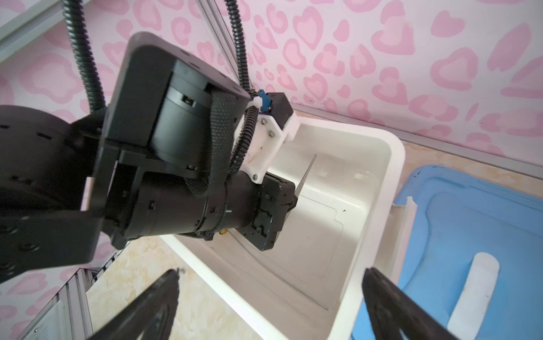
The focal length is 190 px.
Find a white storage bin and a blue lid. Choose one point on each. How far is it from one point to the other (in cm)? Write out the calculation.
White storage bin: pixel (293, 287), depth: about 33.1 cm
Blue lid: pixel (474, 216), depth: about 28.2 cm
Difference in the image plane: about 29.2 cm
Depth difference = 33.1 - 28.2 = 4.9 cm
Straight-line distance = sqrt(difference in the image plane^2 + depth difference^2) = sqrt(29.2^2 + 4.9^2) = 29.6 cm
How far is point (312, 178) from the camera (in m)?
0.381
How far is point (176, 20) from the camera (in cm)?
49.2
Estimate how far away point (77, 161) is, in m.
0.114
